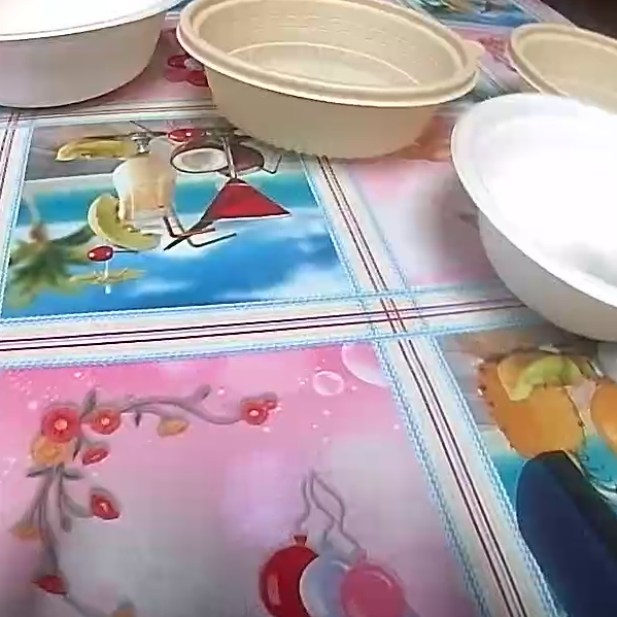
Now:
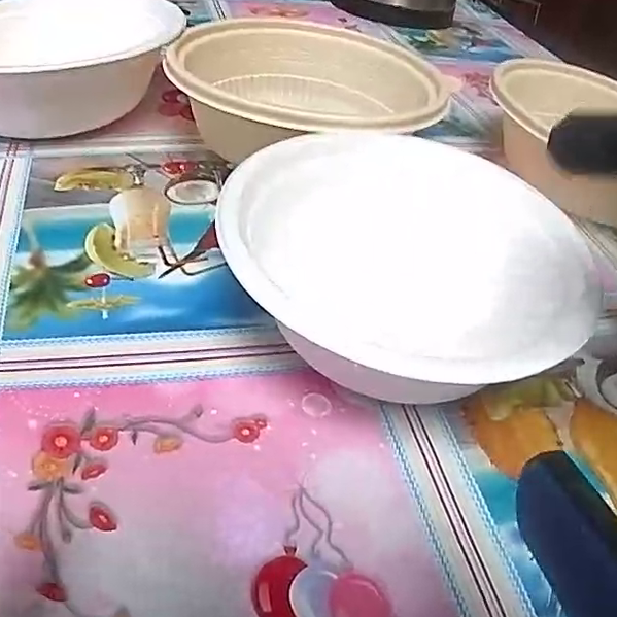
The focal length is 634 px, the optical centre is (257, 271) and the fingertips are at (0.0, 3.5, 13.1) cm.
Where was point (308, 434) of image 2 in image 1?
[319, 415]
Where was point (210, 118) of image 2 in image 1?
[223, 86]
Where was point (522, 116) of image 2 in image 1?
[540, 82]
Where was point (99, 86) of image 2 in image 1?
[101, 52]
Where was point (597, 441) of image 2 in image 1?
out of view
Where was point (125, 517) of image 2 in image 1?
[127, 504]
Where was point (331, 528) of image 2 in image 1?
[343, 516]
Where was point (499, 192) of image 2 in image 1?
[522, 160]
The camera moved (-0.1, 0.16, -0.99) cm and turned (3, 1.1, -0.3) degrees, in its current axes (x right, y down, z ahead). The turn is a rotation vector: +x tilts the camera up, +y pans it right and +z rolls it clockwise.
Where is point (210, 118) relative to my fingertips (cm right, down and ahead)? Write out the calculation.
Same point in image 1: (223, 86)
Lens distortion: small
With the camera's turn undone = (223, 86) rotated by (-3, -1.1, 0.3) degrees = (212, 121)
Parallax in y = 121 - 118 = 3 px, too small to triangulate
Depth by eye ≈ 27.8 cm
Right of the camera = (x - centre x) × depth / focal length = (210 - 257) × 27.8 / 634 = -2.1 cm
Down from the camera = (y - centre y) × depth / focal length = (118 - 271) × 27.8 / 634 = -6.7 cm
Offset = (right, down, depth) - fingertips = (-2.1, -6.7, 27.8) - (0.0, 3.5, 13.1) = (-2.1, -10.2, 14.7) cm
Between the fingers? no
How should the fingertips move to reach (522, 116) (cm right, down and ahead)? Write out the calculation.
Same point in image 1: (540, 82)
Lens distortion: too large to triangulate
Depth by eye ≈ 29.3 cm
Right of the camera ≈ 13.4 cm
Down from the camera ≈ -7.8 cm
Offset = (right, down, depth) - fingertips = (13.4, -7.8, 29.3) - (0.0, 3.5, 13.1) = (13.4, -11.3, 16.2) cm
Between the fingers? no
